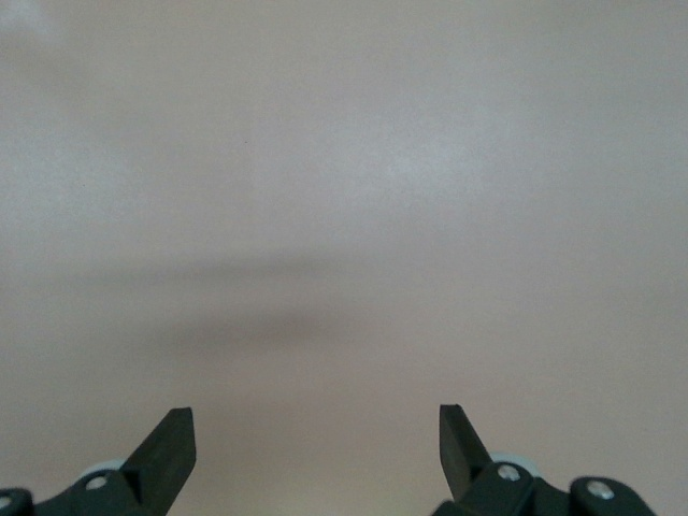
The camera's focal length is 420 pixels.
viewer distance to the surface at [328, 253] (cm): 62.6
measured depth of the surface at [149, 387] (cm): 65.5
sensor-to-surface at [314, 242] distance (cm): 62.4
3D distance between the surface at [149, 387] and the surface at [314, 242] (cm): 35.0
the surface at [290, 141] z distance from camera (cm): 60.3
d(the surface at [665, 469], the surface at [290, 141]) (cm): 79.2
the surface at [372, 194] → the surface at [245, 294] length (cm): 24.4
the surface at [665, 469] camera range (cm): 67.1
